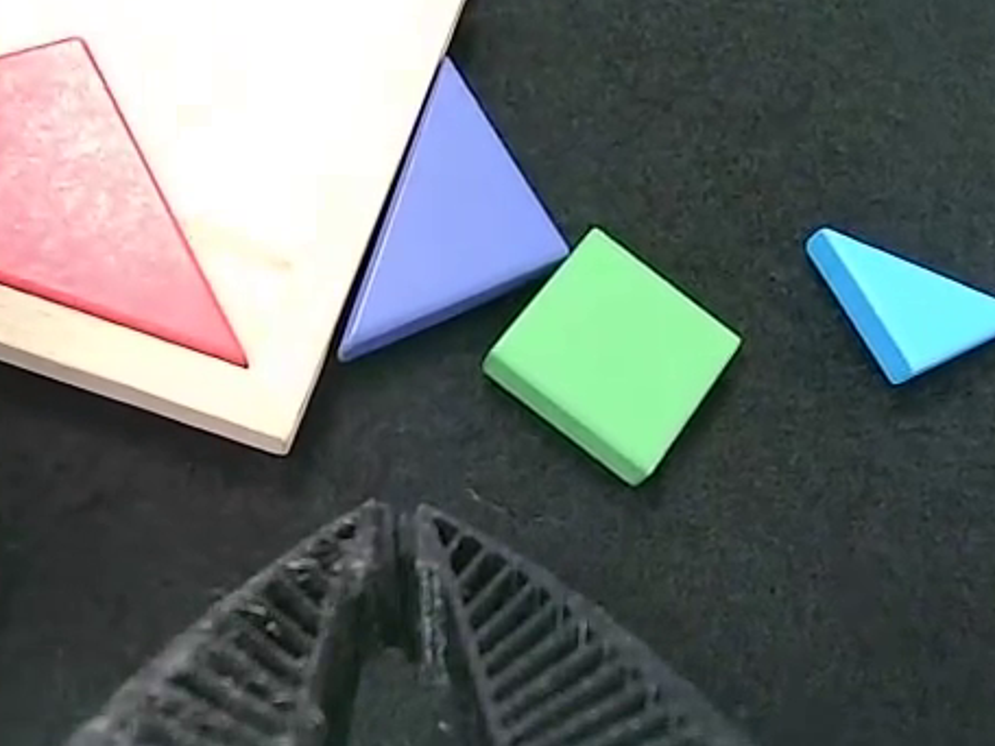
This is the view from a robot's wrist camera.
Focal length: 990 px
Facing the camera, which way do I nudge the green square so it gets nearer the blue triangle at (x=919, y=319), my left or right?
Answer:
left
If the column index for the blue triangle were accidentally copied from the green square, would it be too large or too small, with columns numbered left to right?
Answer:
too small
